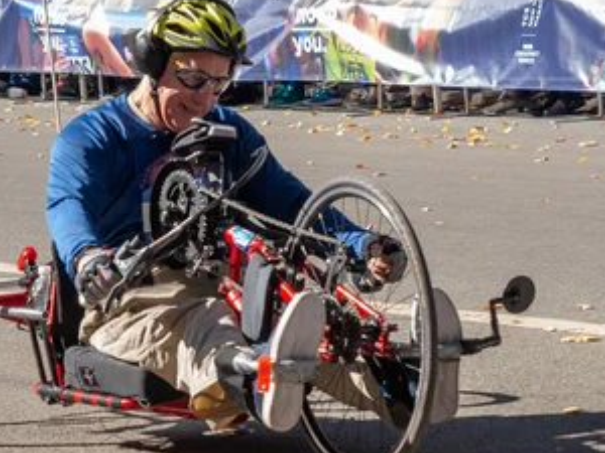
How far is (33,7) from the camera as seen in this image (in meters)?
21.2

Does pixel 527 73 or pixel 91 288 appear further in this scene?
pixel 527 73

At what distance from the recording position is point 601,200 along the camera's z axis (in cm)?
1265

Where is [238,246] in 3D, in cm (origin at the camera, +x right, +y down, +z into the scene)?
(-18, 6, 622)

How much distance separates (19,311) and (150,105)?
766mm

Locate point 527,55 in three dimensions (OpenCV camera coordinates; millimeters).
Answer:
(1698, -1295, 16915)

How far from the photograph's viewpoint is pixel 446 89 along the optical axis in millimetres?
18143

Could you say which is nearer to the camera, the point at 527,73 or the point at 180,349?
the point at 180,349

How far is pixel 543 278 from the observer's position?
981 cm

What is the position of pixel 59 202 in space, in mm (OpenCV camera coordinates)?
(-705, -70, 6484)

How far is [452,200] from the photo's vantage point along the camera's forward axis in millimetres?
12911

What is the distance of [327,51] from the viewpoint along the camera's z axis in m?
18.5

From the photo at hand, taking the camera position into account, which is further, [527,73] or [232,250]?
[527,73]

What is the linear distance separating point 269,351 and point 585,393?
1.76 meters

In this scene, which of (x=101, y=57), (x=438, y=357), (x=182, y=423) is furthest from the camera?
(x=101, y=57)

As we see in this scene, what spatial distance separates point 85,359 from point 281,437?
70 cm

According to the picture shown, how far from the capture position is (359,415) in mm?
6213

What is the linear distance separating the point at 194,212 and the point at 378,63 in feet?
39.0

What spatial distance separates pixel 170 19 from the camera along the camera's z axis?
6489 millimetres

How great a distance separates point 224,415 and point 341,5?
40.2ft

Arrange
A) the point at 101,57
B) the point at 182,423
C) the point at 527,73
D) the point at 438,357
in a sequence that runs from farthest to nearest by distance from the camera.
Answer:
the point at 101,57
the point at 527,73
the point at 182,423
the point at 438,357

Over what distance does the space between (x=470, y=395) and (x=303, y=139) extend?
9533 mm

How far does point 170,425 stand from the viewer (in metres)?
7.08
